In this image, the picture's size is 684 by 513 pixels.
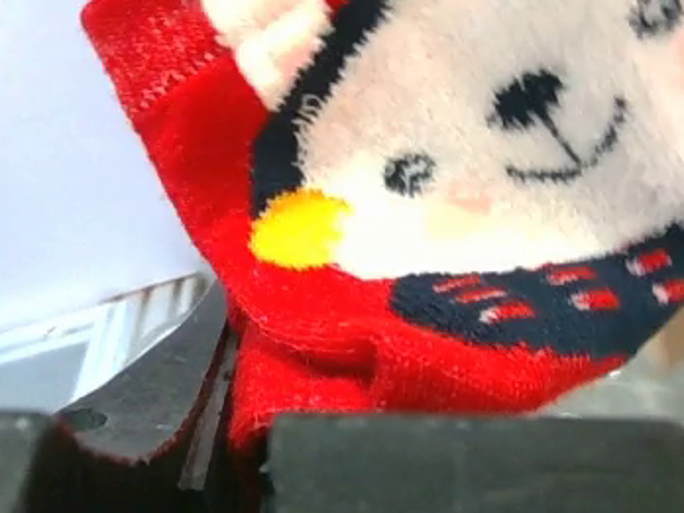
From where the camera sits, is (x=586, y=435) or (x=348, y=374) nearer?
(x=586, y=435)

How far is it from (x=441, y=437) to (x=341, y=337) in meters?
0.055

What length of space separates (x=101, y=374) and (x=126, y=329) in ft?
0.139

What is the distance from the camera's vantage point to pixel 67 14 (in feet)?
1.490

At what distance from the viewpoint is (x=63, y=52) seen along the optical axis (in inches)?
18.64

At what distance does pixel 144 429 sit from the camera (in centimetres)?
7.3

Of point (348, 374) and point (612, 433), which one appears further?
point (348, 374)

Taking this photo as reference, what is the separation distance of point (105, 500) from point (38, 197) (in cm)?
56.4

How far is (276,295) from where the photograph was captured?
9.8 cm

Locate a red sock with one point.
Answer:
(492, 146)

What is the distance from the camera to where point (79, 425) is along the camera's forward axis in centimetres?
7.3

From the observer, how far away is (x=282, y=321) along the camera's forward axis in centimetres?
9.6

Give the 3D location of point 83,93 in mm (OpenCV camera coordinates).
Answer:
(-172, -109, 497)

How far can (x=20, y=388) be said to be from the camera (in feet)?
2.026

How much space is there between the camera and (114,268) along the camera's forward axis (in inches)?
24.41

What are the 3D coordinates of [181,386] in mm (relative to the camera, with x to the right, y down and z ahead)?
(-18, 14, 86)

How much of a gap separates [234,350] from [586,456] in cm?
7.1
